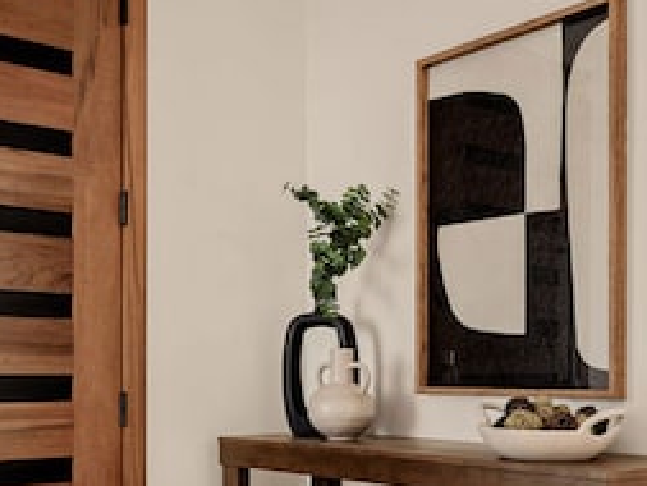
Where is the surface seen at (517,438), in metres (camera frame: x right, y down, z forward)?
(0.46, 0.47, 2.52)

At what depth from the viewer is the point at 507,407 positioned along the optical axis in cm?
265

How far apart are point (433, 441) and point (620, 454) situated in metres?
0.70

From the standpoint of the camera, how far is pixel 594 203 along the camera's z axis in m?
2.83

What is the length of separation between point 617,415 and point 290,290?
165 centimetres

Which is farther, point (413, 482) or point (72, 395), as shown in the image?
point (72, 395)

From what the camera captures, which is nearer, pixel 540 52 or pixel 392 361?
pixel 540 52

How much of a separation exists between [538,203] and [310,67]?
134cm

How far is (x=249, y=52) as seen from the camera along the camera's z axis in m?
3.94

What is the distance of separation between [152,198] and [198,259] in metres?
0.26

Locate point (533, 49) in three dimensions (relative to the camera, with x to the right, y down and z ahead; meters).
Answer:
(0.60, -0.56, 3.05)

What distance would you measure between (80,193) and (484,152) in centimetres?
128

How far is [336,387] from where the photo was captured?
334 cm

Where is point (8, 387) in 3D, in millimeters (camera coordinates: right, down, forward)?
(-915, 431, 3358)

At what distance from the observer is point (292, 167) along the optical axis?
4021 mm

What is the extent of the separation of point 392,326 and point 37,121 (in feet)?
4.17

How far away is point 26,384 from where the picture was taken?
339 centimetres

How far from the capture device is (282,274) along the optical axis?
3957mm

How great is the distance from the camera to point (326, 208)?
11.5 ft

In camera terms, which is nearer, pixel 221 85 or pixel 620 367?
pixel 620 367

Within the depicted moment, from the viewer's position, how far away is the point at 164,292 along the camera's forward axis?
145 inches
